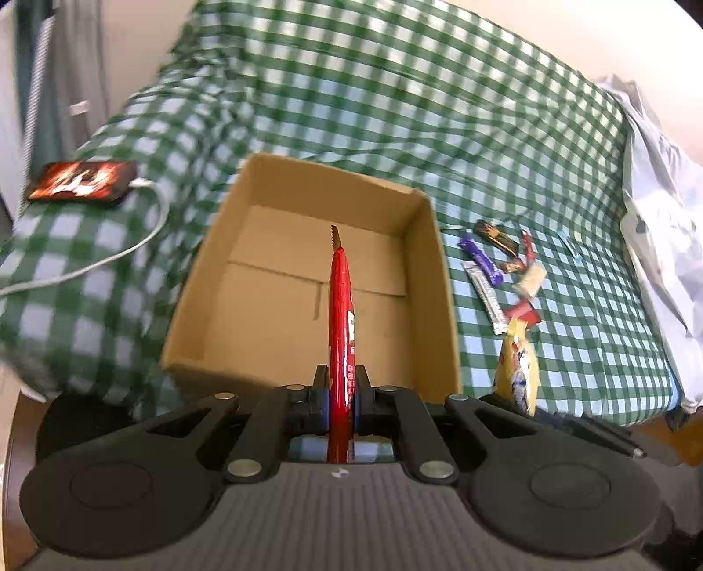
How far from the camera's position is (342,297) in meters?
0.153

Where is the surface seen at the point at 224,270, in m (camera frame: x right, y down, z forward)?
(-0.160, -0.032, 0.425)

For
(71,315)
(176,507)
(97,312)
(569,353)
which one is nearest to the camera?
(176,507)

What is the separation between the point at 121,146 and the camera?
34.5cm

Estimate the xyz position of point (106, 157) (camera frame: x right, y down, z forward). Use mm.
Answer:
(-315, -183, 324)

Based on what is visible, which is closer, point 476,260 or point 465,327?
point 465,327

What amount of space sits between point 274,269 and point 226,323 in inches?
4.31

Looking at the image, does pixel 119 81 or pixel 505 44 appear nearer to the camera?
pixel 505 44

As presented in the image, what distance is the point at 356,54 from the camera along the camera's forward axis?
557 millimetres

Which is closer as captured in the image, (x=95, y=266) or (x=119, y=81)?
(x=95, y=266)

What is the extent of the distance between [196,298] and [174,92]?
43.1 centimetres

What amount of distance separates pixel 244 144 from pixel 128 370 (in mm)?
508

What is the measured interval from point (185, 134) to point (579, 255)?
96.9 cm

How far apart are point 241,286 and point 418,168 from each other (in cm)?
45.8

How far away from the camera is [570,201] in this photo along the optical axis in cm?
74.9

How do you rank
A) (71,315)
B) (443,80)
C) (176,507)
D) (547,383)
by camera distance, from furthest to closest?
(443,80) → (547,383) → (71,315) → (176,507)

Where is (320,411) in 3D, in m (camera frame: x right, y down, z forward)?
(-0.007, 0.038, 0.101)

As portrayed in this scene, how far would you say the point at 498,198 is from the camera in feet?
2.273

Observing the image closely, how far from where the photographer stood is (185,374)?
0.258 metres

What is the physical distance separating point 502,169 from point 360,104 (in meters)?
0.370

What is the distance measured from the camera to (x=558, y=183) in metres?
0.708

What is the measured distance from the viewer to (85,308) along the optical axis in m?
0.246

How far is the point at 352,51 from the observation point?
55.3 centimetres
